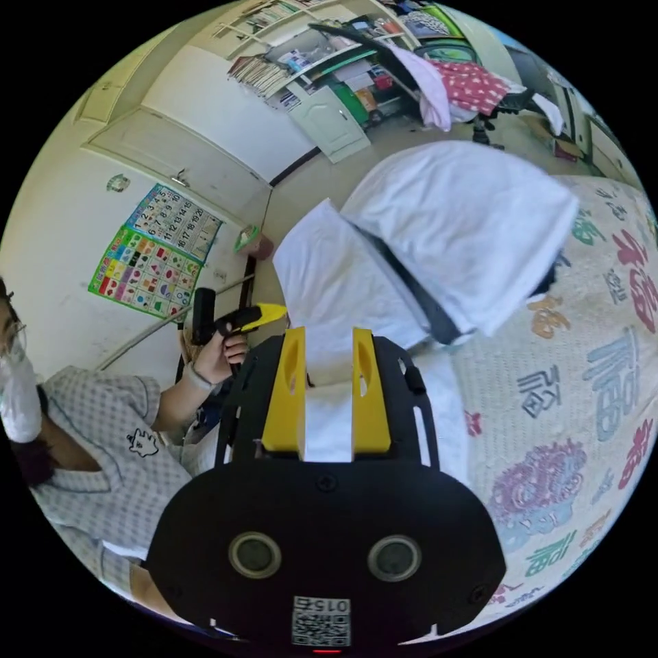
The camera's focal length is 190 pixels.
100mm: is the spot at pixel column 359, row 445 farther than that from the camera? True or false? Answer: False
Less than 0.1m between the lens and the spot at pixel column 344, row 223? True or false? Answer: False
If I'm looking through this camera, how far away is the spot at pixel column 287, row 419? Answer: Approximately 6.8cm
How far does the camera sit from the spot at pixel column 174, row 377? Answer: Approximately 105.2cm
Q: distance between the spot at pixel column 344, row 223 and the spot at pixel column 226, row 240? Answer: Approximately 177.8cm
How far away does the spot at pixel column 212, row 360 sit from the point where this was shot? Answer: Approximately 31.4cm
